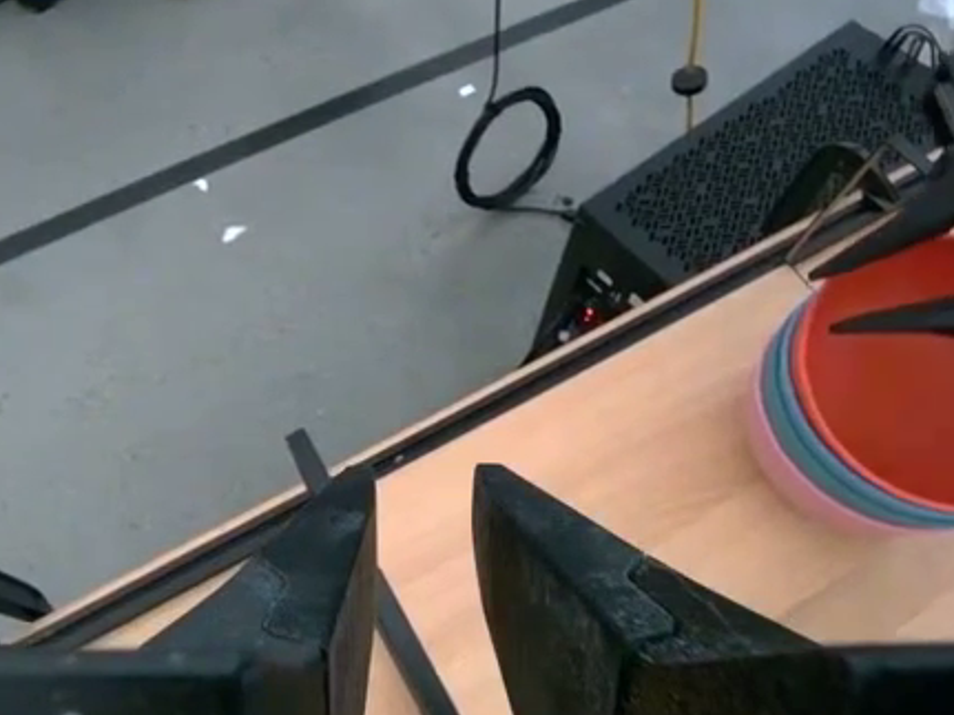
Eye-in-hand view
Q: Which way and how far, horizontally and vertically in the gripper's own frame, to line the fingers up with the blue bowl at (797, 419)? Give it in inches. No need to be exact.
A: In gripper coordinates, pointing the fingers straight at the blue bowl at (797, 419) calls for a shift of 9in to the right and 4in down.
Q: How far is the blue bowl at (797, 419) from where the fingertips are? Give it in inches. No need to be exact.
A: I estimate 14in.
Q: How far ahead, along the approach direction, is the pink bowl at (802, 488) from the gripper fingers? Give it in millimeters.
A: The pink bowl at (802, 488): 269mm.
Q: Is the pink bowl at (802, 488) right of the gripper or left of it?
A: For the pink bowl at (802, 488), it's right.
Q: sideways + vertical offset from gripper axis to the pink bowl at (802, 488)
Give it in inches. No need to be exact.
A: The gripper should go 9in to the right and 6in down.
